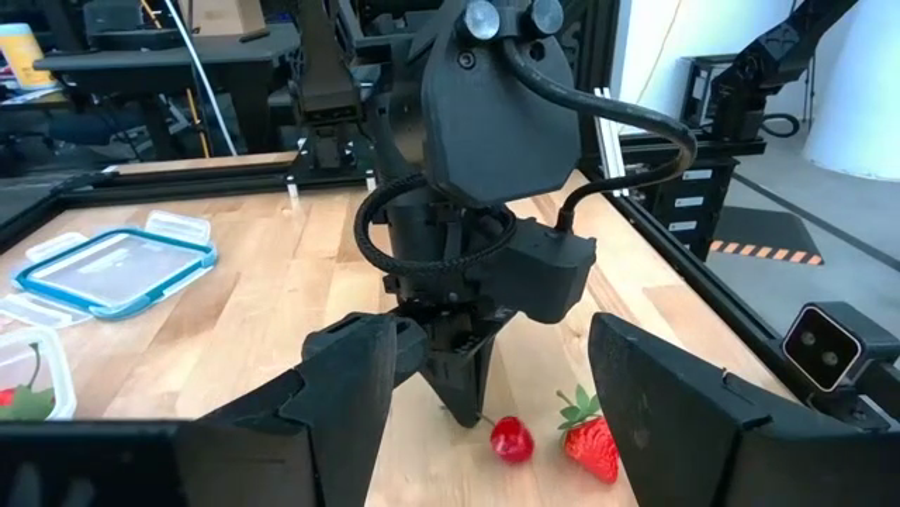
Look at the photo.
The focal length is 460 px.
**how far is the strawberry at pixel (588, 444) away from the gripper tips**
The gap is 17.6 cm.

**In the gripper frame, how far must I translate up or down so I'm aligned with the small red cherry at pixel (511, 435)?**
13.4 cm down in the tool frame.

**How much more must the gripper move forward for its fingers to be level with the small red cherry at pixel (511, 435)?**
That'd be 11.9 cm.

**How far does the small red cherry at pixel (511, 435) sit to either side of the jaws?**
Roughly 2.3 cm to the right for the small red cherry at pixel (511, 435).

